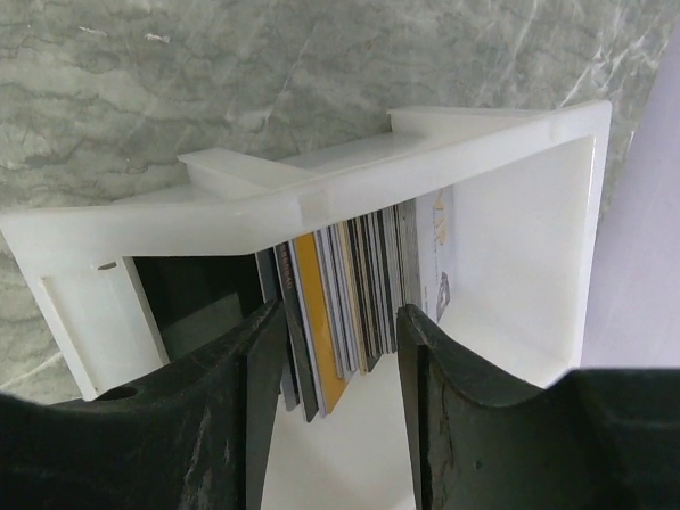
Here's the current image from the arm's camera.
From the viewpoint of this photo, the surface at (628, 219) is 15.0 inches away.
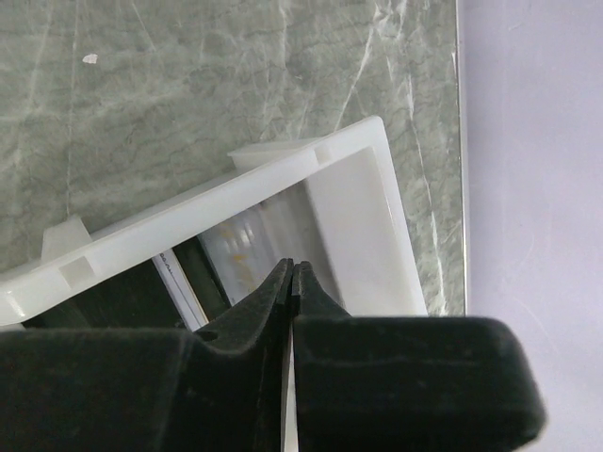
From the viewpoint of this photo, the surface at (564, 392) is 14.0 inches away.
